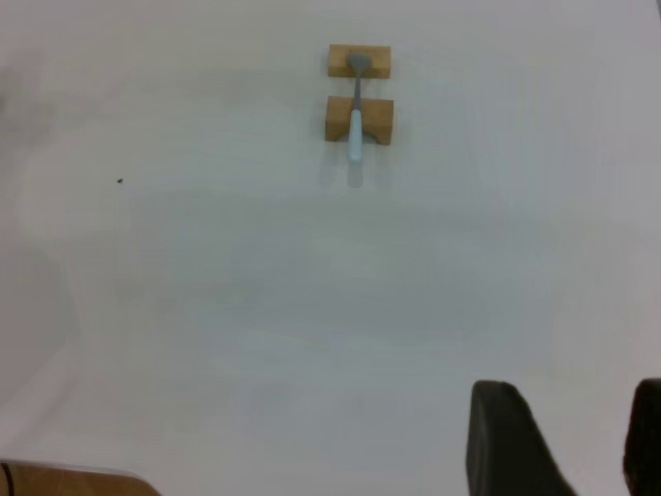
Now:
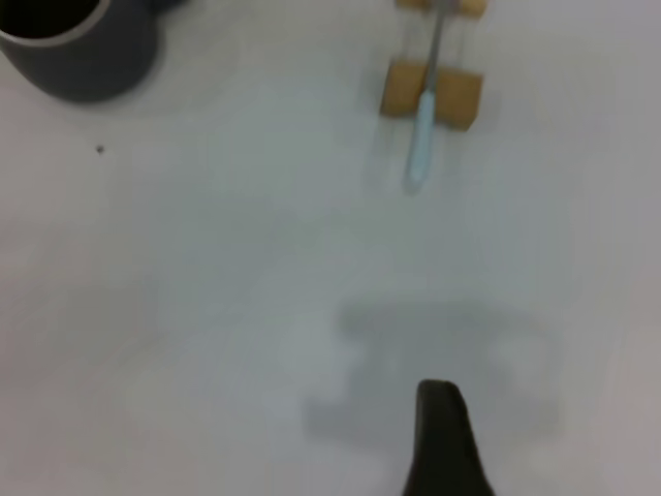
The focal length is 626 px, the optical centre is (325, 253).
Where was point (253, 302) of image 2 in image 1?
[239, 269]
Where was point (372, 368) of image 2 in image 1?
[341, 306]
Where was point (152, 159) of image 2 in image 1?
[154, 182]
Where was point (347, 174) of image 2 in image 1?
[305, 177]
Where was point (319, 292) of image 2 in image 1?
[292, 257]
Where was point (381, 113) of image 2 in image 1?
[326, 140]
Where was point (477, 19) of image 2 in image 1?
[387, 78]
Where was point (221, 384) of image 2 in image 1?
[217, 331]
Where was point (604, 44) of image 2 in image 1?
[480, 84]
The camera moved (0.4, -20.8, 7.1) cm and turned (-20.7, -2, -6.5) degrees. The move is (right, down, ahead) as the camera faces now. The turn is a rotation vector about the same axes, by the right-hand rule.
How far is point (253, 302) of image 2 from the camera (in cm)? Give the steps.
Same point in image 1: (239, 269)
Lens distortion: small
With the camera's turn undone = (239, 269) rotated by (20.7, 2, 6.5) degrees = (269, 26)
Parallax in y = 26 - 302 = -276 px
Pixels from centre = 26 - 253 = -227 px
Depth = (focal length * move down - pixels from centre * move ahead) / parallax = (626 * (-20.8) - (-227) * 7.1) / (-276) = (-13020.8 - (-1611.7)) / (-276) = -11409.1 / (-276) = 41.3 cm
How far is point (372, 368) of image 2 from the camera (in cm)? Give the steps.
Same point in image 1: (341, 306)
Lens distortion: small
With the camera's turn undone = (341, 306) rotated by (20.7, 2, 6.5) degrees = (371, 78)
Parallax in y = 78 - 368 = -290 px
Pixels from centre = 78 - 253 = -175 px
Depth = (focal length * move down - pixels from centre * move ahead) / parallax = (626 * (-20.8) - (-175) * 7.1) / (-290) = (-13020.8 - (-1242.5)) / (-290) = -11778.3 / (-290) = 40.6 cm
